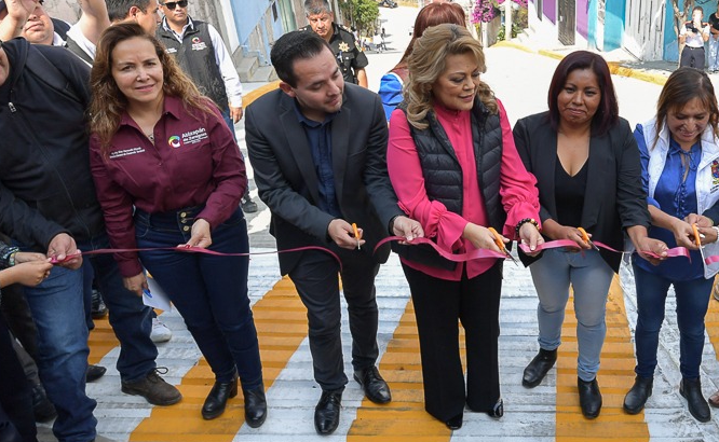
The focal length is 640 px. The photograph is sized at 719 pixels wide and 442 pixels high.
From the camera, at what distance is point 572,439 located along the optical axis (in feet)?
10.6

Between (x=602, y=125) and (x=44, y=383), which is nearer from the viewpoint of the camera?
(x=602, y=125)

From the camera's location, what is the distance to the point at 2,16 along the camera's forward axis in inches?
162

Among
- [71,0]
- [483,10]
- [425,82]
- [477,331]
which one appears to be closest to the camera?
[425,82]

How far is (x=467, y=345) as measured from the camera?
327 cm

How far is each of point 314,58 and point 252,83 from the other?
12716 mm

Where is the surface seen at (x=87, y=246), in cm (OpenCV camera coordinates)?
(-128, 10, 341)

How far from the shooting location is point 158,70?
2966mm

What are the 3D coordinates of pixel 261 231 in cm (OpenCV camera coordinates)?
(-89, 8, 641)

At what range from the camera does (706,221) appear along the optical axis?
9.06 ft

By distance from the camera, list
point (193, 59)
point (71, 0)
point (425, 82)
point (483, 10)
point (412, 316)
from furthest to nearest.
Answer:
1. point (483, 10)
2. point (71, 0)
3. point (193, 59)
4. point (412, 316)
5. point (425, 82)

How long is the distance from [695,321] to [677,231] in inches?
24.9

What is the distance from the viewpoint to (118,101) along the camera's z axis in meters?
3.04

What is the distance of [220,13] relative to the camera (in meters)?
15.8

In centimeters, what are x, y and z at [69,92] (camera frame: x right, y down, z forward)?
(-129, -60, 315)

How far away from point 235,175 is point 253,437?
1.36m

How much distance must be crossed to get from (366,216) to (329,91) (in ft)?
2.34

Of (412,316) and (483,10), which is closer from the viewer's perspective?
(412,316)

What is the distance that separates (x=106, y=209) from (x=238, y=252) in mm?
619

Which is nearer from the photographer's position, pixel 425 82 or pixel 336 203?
pixel 425 82

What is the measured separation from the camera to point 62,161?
317 centimetres

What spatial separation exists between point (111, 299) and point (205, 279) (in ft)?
2.03

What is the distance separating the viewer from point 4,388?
3.20 meters
